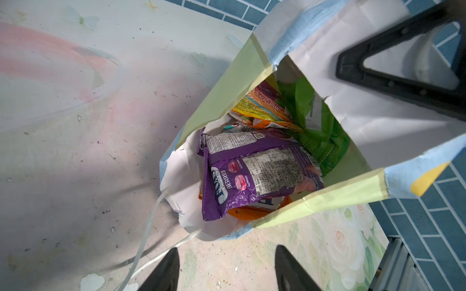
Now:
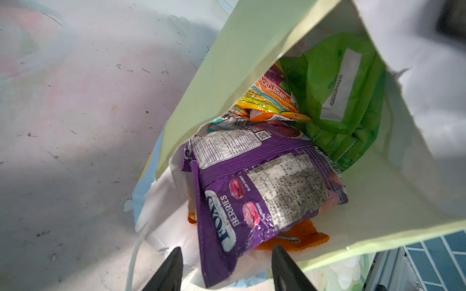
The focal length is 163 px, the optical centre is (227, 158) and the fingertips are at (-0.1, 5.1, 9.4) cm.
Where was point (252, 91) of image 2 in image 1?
[253, 104]
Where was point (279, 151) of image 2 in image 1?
[269, 146]
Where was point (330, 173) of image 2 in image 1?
[309, 165]
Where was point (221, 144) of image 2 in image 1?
[227, 140]
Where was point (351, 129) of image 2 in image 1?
[328, 136]
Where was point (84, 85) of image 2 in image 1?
[132, 107]
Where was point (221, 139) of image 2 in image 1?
[227, 136]
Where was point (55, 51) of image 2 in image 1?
[114, 83]
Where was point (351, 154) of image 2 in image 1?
[332, 158]
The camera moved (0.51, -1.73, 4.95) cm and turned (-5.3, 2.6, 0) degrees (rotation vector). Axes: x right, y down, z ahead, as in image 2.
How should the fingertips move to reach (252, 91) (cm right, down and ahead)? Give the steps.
Match in image 1: (253, 104)
Lens distortion: small
Corrected for the turn = (253, 104) rotated by (5.3, -2.6, 0) degrees = (246, 87)
Disparity in x = 246 − 252 = -6 px, too small to triangulate
Depth ≈ 16.0 cm
Right of the camera ≈ 2.5 cm
Down from the camera ≈ -6.1 cm
Offset = (right, down, depth) − fingertips = (2.5, -6.1, 16.0) − (-0.1, 5.1, 9.4) = (2.6, -11.2, 6.6) cm
Is that point where the fingertips would close? no
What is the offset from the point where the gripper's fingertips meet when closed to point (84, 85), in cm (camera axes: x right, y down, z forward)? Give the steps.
Match in image 1: (132, 107)
Lens distortion: small
Corrected for the turn = (132, 107) rotated by (5.3, -2.6, 0) degrees = (118, 88)
Disparity in x = 118 − 84 = 34 px
Pixels from centre = 118 − 227 = -109 px
Depth = (focal length × move right − pixels from centre × move ahead) ÷ disparity = (163 × 0.51 − (-109) × 4.95) ÷ 34 = (83.13 − (-539.55)) ÷ 34 = 622.68 ÷ 34 = 18.3 cm
Right of the camera ≈ -16.0 cm
Down from the camera ≈ -7.8 cm
Offset = (right, down, depth) − fingertips = (-16.0, -7.8, 18.3) − (-0.1, 5.1, 9.4) = (-15.9, -12.9, 8.9) cm
Is that point where the fingertips would close? no
